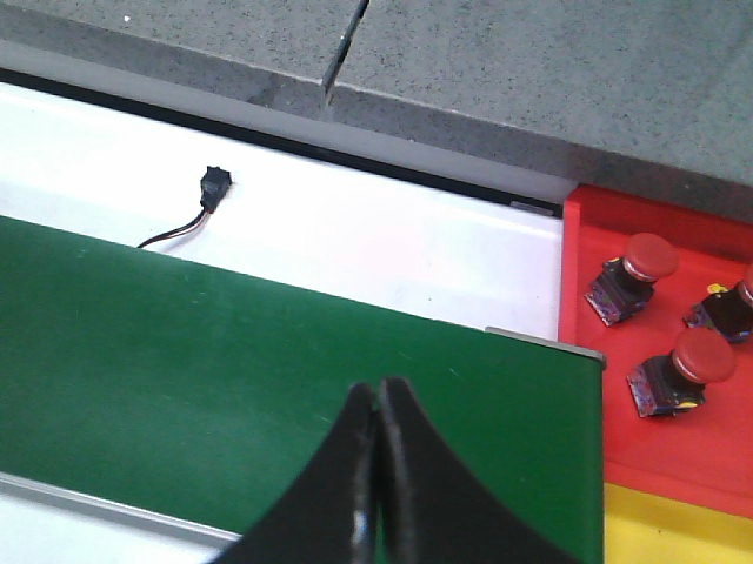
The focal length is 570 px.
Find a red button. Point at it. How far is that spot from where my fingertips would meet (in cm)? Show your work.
Where the fingertips would meet: pixel (383, 425), depth ≈ 11.7 cm
Red button: pixel (704, 357), depth ≈ 36.5 cm
Forward = object depth − fingertip depth = 36.5 − 11.7 = 24.8 cm
Right of the fingertips ≈ 20.3 cm
Down from the fingertips ≈ 2.4 cm
Straight-line distance = √(forward² + right² + down²) = √(24.8² + 20.3² + 2.4²) = 32.1 cm
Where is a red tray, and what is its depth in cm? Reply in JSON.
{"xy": [691, 457], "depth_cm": 40.5}
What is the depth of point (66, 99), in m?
0.543
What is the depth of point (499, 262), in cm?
48.5
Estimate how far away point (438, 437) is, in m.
0.091
